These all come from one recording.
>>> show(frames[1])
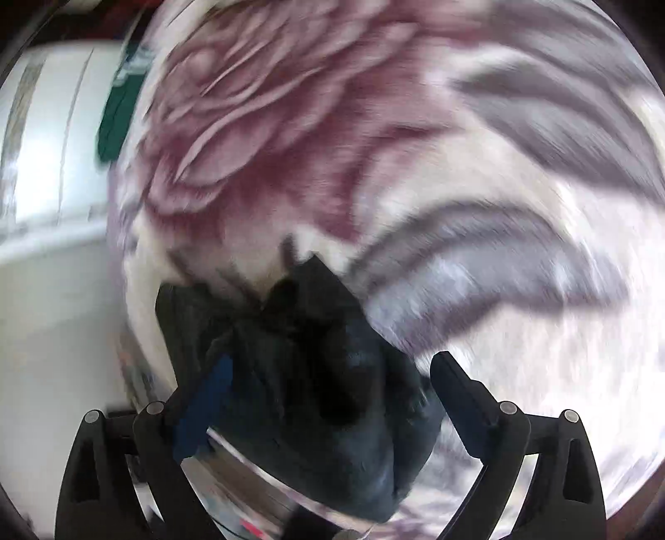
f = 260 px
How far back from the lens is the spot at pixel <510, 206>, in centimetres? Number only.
10.9
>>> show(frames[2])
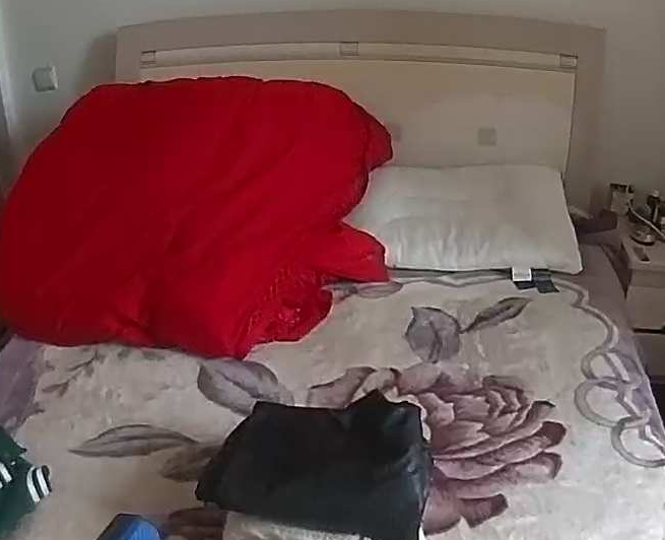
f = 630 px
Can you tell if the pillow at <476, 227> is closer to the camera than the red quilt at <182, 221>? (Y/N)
N
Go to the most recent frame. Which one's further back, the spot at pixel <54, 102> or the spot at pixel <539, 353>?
spot at pixel <54, 102>
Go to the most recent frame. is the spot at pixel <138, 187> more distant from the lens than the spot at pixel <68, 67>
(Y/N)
N
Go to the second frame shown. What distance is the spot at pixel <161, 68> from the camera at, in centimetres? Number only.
161.0
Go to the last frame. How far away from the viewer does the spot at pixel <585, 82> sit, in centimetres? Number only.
147.8
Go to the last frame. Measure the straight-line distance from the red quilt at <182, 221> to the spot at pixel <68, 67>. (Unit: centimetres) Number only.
89.2
